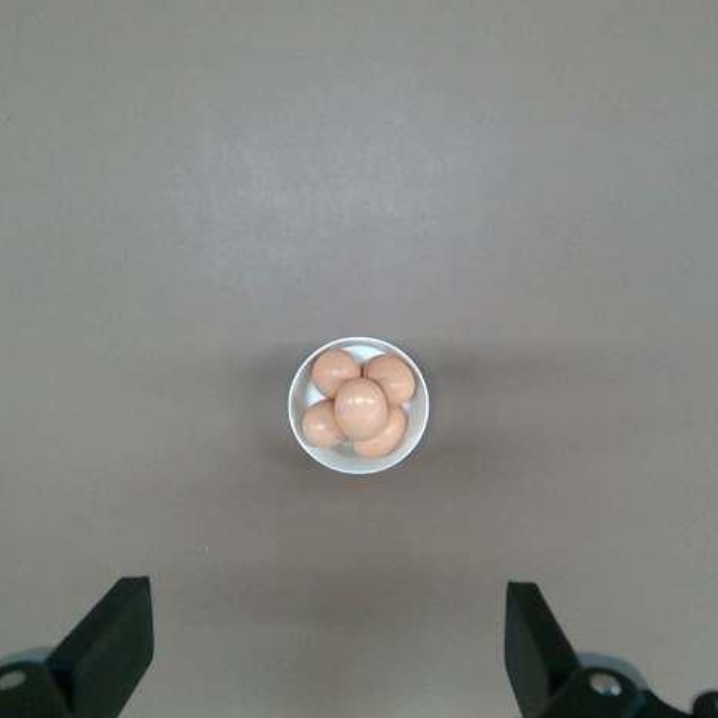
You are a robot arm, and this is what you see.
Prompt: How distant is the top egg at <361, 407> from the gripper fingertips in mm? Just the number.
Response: 326

